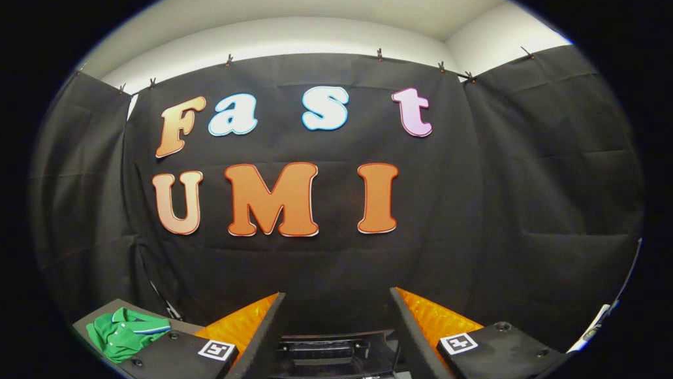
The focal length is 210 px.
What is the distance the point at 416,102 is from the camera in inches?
35.86

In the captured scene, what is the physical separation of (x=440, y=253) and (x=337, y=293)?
52.0 centimetres

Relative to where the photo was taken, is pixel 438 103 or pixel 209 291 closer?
pixel 209 291

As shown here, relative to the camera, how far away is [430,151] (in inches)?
35.45

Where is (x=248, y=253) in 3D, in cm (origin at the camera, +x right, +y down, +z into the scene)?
(-36.9, 30.1, 78.3)

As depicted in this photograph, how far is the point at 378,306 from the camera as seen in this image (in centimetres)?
81.1

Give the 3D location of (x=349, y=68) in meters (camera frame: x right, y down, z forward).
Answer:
(0.065, -0.697, 0.886)

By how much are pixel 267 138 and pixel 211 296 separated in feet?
2.908

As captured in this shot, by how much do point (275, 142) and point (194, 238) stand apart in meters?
0.611

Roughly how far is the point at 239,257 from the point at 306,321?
45.4 cm

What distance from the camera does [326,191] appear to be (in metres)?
0.833

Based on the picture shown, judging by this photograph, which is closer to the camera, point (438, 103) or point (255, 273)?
point (255, 273)

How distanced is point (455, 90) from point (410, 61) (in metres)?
0.326

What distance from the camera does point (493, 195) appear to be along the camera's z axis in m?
0.836

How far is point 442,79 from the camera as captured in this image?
3.121 feet

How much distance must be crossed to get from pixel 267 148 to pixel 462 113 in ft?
3.340

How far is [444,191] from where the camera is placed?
34.91 inches

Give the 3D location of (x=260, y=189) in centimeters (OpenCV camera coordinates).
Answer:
(-30.4, -0.2, 80.3)

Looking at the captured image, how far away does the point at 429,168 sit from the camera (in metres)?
0.892

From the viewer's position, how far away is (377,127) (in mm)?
877

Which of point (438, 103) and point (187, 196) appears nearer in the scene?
point (187, 196)
